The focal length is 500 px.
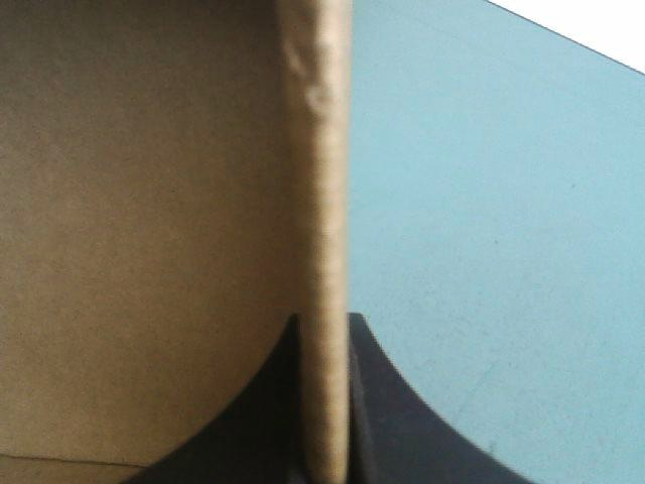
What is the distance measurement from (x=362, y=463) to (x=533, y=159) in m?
0.396

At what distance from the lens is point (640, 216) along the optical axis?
41.5cm

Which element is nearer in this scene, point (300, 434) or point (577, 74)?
point (300, 434)

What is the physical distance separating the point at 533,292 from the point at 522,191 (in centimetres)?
8.3

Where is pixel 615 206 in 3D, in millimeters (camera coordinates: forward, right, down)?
(414, 242, -10)

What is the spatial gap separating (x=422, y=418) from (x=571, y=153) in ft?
1.335

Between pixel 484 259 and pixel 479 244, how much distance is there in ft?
0.040

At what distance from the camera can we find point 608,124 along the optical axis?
1.435 ft

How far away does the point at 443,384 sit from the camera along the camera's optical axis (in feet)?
1.143

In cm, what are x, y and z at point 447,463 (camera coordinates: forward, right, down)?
(6.4, 1.6, 3.1)

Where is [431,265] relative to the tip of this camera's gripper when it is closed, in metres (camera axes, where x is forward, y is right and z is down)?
(0.252, 0.082, 0.003)

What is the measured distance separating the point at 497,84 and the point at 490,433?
280 mm

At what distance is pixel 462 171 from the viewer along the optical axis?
0.402 metres

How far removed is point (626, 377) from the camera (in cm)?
37.1

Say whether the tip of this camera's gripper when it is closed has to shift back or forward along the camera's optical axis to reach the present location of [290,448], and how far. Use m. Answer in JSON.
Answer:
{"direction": "back", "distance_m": 0.054}

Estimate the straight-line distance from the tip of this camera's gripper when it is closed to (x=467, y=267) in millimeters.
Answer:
278

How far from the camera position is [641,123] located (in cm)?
44.3

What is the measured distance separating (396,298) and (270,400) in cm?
29.0

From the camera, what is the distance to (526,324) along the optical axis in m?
0.372

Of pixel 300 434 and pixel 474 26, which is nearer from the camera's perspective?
pixel 300 434

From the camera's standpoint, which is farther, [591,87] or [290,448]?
[591,87]

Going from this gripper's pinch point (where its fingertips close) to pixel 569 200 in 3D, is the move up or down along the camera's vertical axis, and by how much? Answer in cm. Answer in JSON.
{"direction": "up", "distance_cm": 4.7}

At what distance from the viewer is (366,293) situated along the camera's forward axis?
36.0cm

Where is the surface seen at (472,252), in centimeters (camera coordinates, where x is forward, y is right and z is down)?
(38.2, 11.6, 2.6)

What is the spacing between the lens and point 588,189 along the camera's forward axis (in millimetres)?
415
